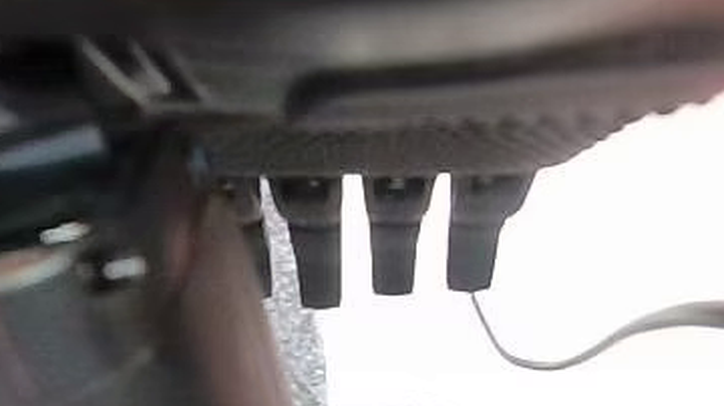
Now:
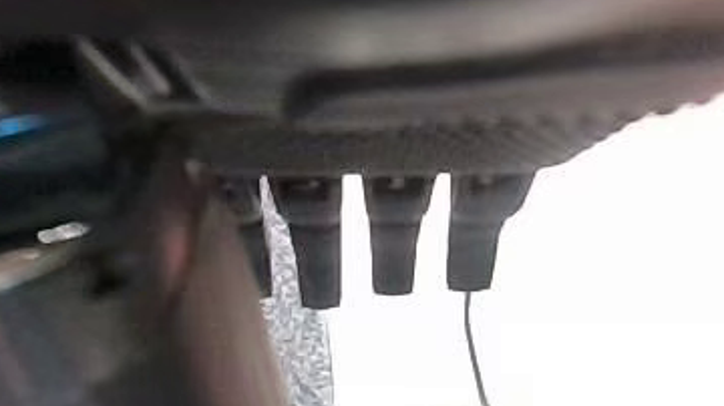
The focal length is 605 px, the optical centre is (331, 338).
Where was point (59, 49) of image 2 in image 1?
on the gripper
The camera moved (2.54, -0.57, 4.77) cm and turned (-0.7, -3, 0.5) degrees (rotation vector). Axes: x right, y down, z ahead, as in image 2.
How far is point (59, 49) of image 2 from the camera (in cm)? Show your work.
In image 1: it moves with the camera, so can't triangulate
Depth ≈ 5.1 cm
